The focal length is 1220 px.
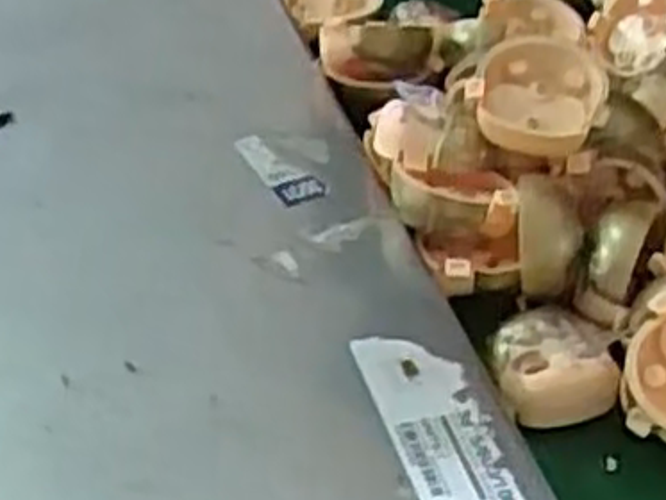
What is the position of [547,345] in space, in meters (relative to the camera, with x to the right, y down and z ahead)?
(0.074, 0.033, 0.424)

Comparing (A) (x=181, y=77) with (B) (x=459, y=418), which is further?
(A) (x=181, y=77)

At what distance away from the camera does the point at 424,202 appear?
448mm

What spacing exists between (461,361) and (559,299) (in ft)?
0.19

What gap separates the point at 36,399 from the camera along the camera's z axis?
38.5 cm

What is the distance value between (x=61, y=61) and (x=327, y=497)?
0.24 m

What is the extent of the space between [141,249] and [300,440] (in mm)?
99

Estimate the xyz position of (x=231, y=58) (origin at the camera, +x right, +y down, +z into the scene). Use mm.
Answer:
(-43, -82, 522)

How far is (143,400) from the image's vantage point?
0.39 m

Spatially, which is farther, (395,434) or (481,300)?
(481,300)

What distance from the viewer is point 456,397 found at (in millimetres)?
398

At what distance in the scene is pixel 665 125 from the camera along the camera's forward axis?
1.640ft

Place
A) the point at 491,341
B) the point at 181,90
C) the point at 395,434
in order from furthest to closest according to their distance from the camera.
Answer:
the point at 181,90, the point at 491,341, the point at 395,434

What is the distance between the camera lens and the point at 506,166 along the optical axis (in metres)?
0.47

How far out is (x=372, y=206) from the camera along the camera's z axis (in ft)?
1.57

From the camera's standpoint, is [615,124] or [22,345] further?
[615,124]

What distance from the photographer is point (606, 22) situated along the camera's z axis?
560 millimetres

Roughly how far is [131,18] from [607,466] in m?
0.28

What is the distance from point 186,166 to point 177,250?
48 millimetres

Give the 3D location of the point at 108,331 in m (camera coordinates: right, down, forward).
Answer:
(-0.075, 0.027, 0.405)

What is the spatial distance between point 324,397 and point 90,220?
0.381ft

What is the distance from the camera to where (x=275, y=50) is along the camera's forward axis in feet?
1.75

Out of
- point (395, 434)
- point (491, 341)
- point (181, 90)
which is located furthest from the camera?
point (181, 90)
